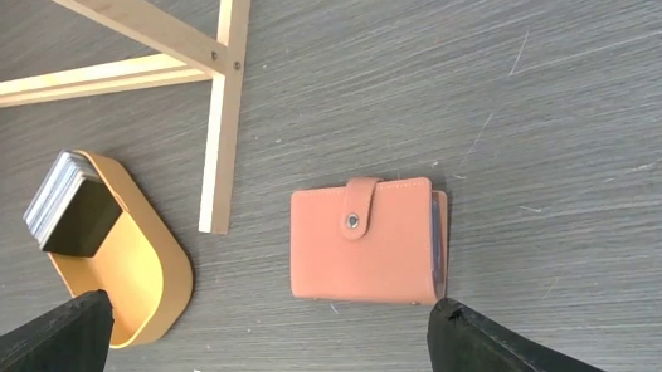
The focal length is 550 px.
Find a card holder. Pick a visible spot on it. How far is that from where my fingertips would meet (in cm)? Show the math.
Where the fingertips would meet: at (266, 306), depth ≈ 14.9 cm
Card holder: at (368, 245), depth ≈ 35.5 cm
Forward = object depth - fingertip depth = 35.5 - 14.9 = 20.6 cm
Right of the fingertips ≈ 6.2 cm
Down from the fingertips ≈ -1.5 cm
Total distance = √(forward² + right² + down²) = √(20.6² + 6.2² + (-1.5)²) = 21.6 cm
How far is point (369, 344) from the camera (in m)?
0.373
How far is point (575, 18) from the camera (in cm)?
31.2
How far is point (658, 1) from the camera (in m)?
0.290
